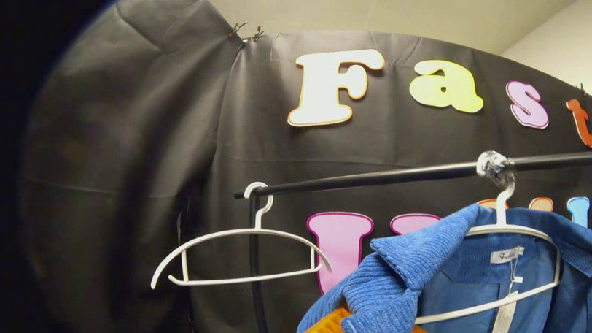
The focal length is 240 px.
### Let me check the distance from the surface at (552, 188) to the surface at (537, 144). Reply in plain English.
The surface at (552, 188) and the surface at (537, 144) sit about 17 cm from each other.

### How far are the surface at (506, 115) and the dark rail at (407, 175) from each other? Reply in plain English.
A straight line from the surface at (506, 115) to the dark rail at (407, 175) would be 59 cm long.

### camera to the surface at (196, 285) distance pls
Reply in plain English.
The camera depth at the surface at (196, 285) is 52 cm.

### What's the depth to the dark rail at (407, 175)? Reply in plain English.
The camera is separated from the dark rail at (407, 175) by 24 cm.

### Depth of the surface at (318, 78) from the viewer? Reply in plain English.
The distance between the lens and the surface at (318, 78) is 64 cm.

